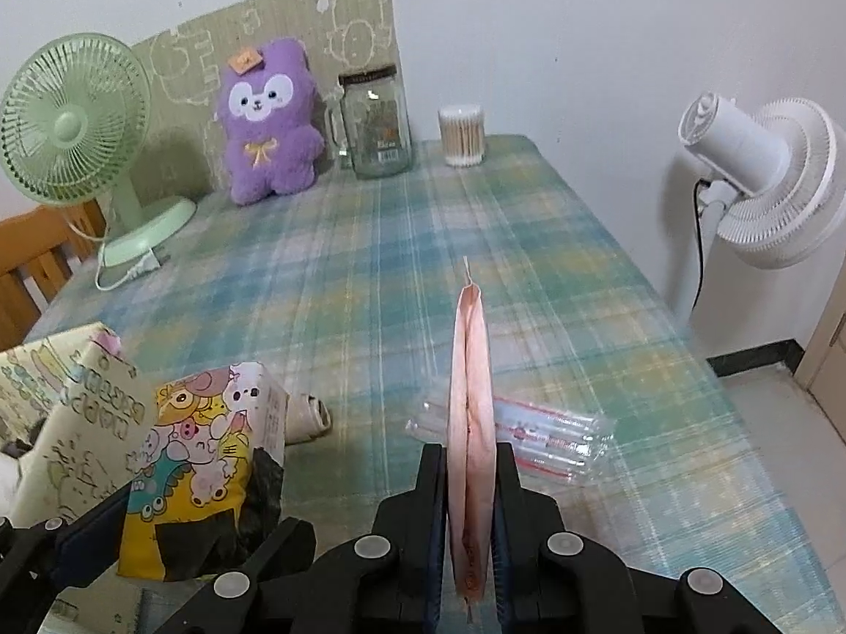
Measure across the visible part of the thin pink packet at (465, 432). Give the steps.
Actual size ≈ 1.1 cm
Edge pixels: (447, 432), (495, 432)
Apparent size = 495 - 447 = 48 px
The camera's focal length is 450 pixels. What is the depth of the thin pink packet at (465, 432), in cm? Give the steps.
Distance from the camera = focal length · actual size / apparent size = 450 · 1.1 / 48 = 10.3 cm
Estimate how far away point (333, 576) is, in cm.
7.0
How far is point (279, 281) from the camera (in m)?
0.38
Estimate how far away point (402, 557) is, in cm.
7.7
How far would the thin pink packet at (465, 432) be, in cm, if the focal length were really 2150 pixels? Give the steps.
Distance from the camera = focal length · actual size / apparent size = 2150 · 1.1 / 48 = 49.3 cm
